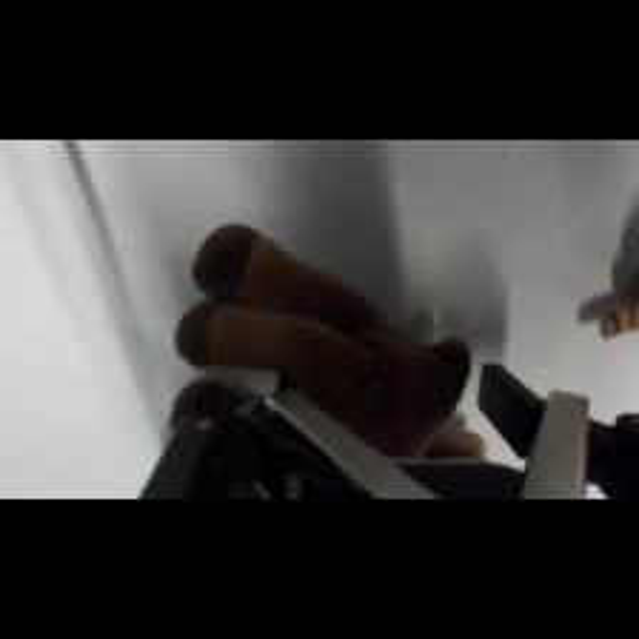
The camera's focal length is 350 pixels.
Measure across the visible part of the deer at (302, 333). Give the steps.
Physical size ~ 11.5 cm
Opposite edges: (199, 286), (455, 405)
Size in pixels = sqrt((455 - 199)**2 + (405 - 286)**2) = 282 px
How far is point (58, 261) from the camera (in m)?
0.153
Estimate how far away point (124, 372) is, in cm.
17.1
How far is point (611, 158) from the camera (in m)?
0.149
